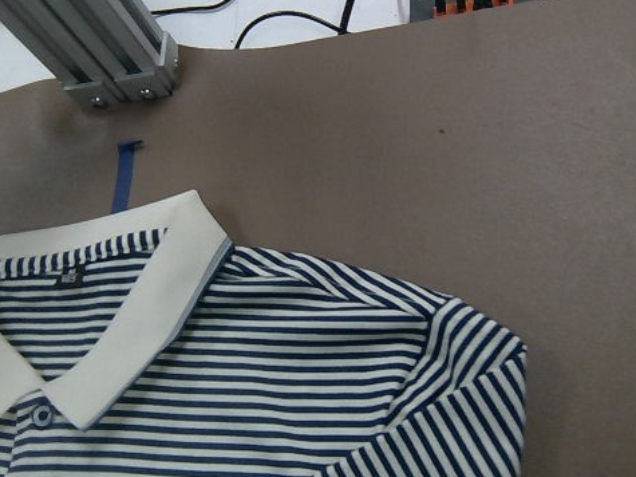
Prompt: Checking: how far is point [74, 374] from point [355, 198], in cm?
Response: 16.7 centimetres.

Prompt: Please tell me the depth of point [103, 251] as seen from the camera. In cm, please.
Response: 34.2 centimetres.

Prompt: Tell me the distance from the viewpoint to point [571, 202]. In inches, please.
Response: 11.5 inches.

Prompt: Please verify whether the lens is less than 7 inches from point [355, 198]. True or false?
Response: False.

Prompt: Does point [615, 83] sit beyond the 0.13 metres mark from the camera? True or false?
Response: True.

